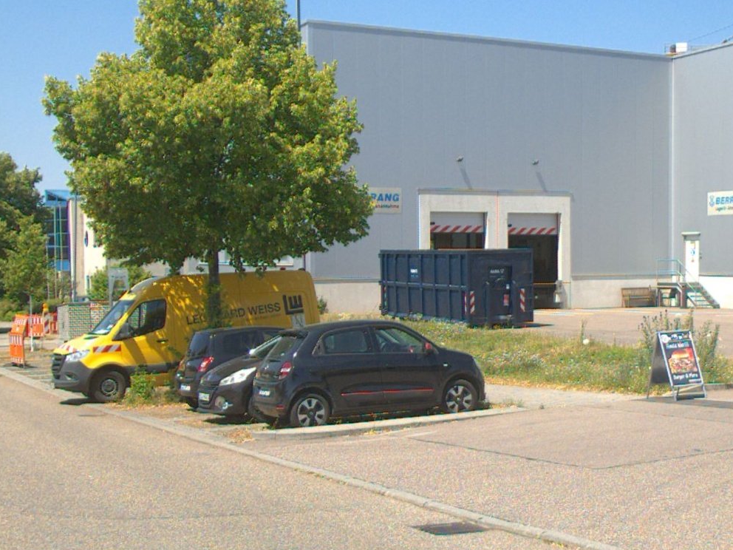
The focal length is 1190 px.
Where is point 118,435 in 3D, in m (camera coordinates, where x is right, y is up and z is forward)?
(-3.76, -2.35, 18.75)

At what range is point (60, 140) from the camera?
80.5 feet

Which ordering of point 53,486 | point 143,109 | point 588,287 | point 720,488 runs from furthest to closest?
point 588,287 > point 143,109 > point 53,486 > point 720,488

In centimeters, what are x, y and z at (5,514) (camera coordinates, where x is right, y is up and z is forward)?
(-315, -201, 1088)

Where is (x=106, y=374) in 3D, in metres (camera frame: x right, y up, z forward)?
(-5.48, -2.03, 26.12)

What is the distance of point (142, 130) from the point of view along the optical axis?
2239cm

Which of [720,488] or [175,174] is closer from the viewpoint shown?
[720,488]

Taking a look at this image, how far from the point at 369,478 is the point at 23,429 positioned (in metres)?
9.60

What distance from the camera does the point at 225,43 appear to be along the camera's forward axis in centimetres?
2368

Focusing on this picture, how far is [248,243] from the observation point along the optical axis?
23606 mm

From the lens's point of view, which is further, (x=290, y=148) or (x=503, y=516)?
(x=290, y=148)

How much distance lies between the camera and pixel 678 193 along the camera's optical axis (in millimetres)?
55473

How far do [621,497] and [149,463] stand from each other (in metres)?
6.63

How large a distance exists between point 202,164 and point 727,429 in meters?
13.1

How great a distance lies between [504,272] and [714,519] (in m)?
30.2

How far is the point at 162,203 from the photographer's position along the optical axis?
24.2 meters

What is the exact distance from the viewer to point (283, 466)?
46.6 ft

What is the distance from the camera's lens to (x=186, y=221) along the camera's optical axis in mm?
24311

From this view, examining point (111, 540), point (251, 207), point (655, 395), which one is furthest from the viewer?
point (251, 207)

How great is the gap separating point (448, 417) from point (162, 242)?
8.75 meters

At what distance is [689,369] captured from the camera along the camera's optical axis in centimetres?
1826

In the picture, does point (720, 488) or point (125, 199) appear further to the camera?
point (125, 199)

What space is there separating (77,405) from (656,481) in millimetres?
17731
